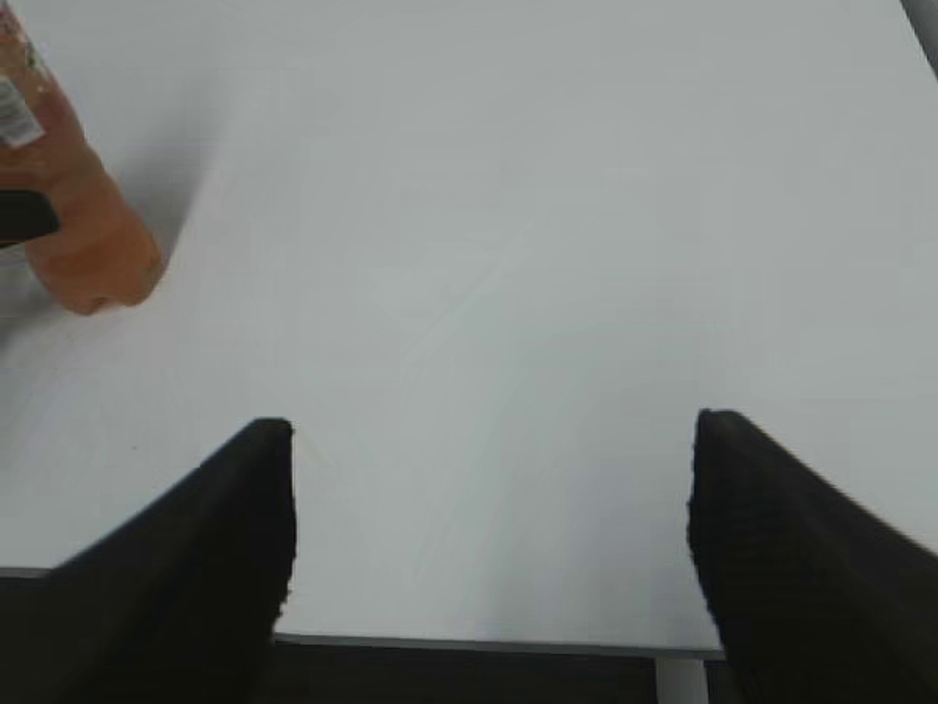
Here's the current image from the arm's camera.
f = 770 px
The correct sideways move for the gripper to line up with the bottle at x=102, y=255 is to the left.
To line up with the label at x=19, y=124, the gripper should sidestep left.
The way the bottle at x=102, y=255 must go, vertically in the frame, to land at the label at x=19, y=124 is up.
